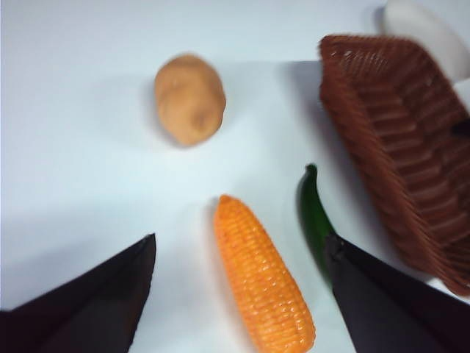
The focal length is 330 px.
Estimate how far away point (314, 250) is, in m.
0.315
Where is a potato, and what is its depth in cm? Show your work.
Location: (190, 98)
Endpoints: (178, 56), (201, 142)
Size in the image = √((201 - 178)² + (142 - 56)²) = 89 px
Actual size ≈ 8.1 cm
Depth = focal length × actual size / size in the image = 330 × 8.1 / 89 = 30.0 cm
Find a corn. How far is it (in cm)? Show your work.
Location: (261, 279)
Endpoints: (230, 289), (284, 264)
Size in the image = √((284 - 230)² + (289 - 264)²) = 60 px
Actual size ≈ 4.4 cm
Depth = focal length × actual size / size in the image = 330 × 4.4 / 60 = 24.2 cm
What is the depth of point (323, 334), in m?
0.297
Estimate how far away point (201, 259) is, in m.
0.286
